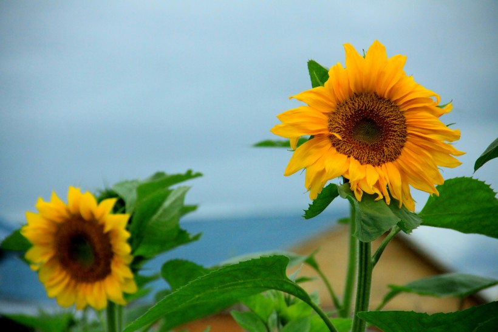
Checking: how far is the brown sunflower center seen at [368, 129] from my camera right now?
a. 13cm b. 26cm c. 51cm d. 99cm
d. 99cm
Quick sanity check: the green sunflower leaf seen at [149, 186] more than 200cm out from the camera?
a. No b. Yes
a. No
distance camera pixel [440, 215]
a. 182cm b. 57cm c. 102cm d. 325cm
c. 102cm
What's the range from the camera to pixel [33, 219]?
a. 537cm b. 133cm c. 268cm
b. 133cm
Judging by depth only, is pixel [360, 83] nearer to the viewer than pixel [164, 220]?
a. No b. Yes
b. Yes
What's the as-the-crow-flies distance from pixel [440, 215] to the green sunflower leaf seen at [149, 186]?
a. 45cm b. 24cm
a. 45cm
